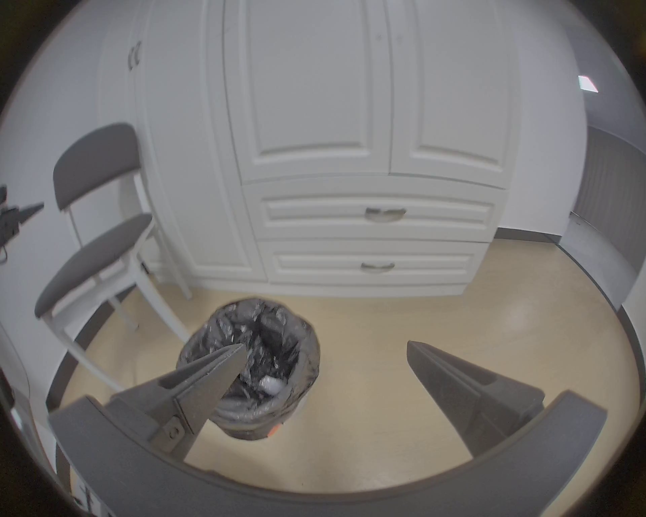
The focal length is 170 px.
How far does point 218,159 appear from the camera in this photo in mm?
404

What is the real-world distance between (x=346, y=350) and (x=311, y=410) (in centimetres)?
20.2

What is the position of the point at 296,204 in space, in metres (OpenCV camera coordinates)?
(-0.073, -0.149, 0.466)

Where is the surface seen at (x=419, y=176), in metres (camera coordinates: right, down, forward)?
(0.244, -0.208, 0.383)

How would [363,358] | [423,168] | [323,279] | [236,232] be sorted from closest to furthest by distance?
[423,168] → [363,358] → [236,232] → [323,279]

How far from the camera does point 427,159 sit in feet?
1.170

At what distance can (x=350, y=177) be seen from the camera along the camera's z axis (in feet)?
1.345

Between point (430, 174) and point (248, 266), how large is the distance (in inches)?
25.61

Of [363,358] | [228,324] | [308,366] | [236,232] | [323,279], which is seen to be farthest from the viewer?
[323,279]

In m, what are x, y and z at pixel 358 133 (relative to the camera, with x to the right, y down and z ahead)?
(0.083, -0.290, 0.347)

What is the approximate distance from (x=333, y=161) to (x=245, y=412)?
51.9 centimetres

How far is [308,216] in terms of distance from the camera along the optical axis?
1.588 feet

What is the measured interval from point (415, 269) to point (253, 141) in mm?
619

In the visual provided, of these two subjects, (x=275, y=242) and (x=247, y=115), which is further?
(x=275, y=242)

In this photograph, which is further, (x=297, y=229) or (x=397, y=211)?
(x=297, y=229)

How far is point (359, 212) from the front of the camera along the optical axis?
46.0cm

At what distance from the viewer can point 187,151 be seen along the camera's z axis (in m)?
0.387

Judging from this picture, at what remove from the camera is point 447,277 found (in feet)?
1.823

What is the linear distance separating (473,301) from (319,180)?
760 mm

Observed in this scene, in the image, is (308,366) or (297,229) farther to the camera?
(297,229)

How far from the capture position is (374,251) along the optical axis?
52.9 cm

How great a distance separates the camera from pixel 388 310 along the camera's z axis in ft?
1.986

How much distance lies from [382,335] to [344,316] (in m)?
0.146
